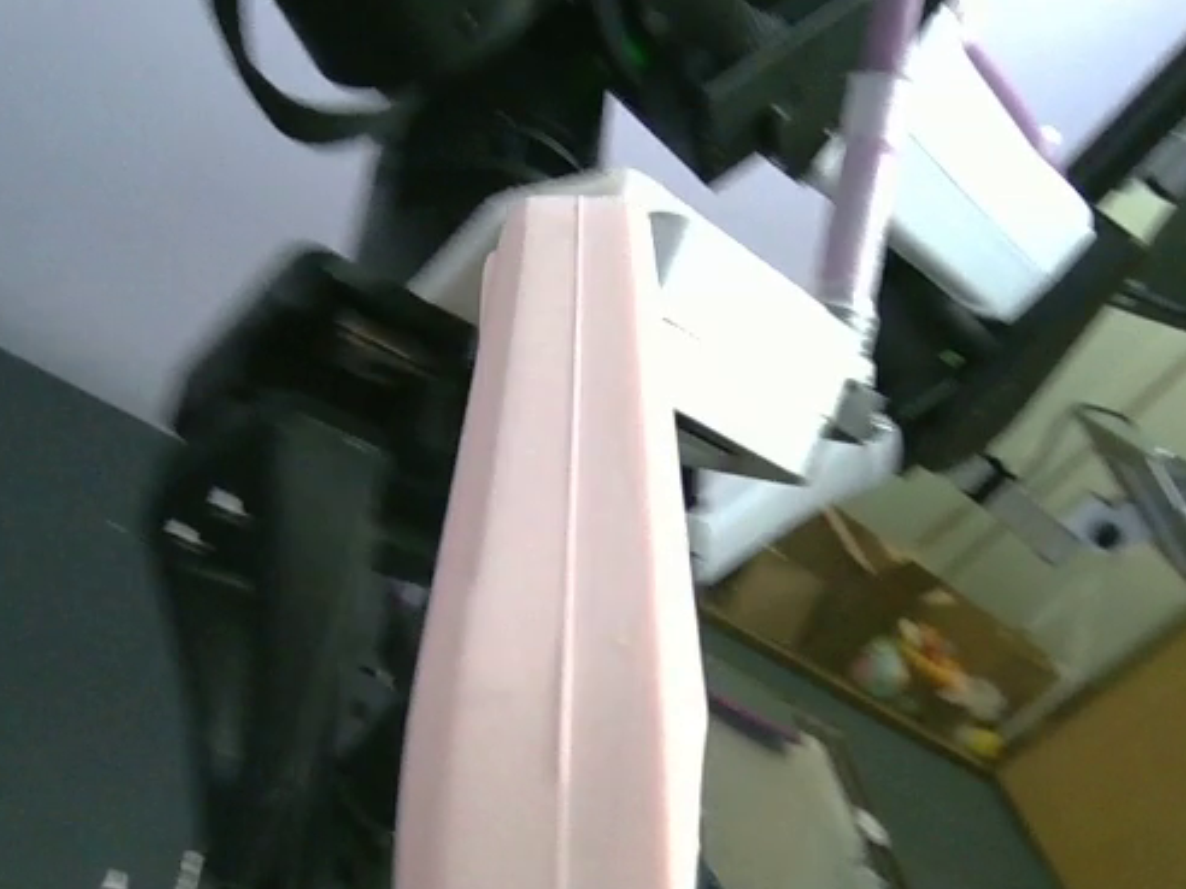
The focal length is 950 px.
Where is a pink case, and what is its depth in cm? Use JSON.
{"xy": [545, 882], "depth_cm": 5.7}
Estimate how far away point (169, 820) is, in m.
0.436
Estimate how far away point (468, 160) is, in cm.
20.4
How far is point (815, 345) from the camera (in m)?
0.131
